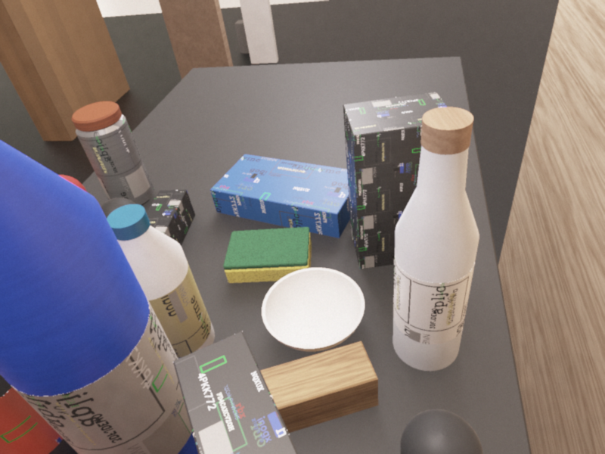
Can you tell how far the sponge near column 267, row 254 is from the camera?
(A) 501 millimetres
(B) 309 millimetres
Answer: (A) 501 millimetres
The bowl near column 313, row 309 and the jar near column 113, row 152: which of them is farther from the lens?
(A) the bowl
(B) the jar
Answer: (B) the jar
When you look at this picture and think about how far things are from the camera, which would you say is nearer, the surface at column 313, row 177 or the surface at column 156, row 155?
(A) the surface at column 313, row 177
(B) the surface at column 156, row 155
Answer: (A) the surface at column 313, row 177
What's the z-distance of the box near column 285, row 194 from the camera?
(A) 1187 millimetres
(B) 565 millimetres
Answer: (B) 565 millimetres
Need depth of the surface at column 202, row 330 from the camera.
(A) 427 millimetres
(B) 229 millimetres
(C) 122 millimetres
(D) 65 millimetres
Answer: (A) 427 millimetres
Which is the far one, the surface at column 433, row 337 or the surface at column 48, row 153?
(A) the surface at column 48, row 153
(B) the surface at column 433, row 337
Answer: (A) the surface at column 48, row 153
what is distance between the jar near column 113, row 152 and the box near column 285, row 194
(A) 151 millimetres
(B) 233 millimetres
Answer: (B) 233 millimetres
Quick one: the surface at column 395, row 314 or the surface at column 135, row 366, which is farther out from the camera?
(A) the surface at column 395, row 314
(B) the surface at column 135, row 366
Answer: (A) the surface at column 395, row 314
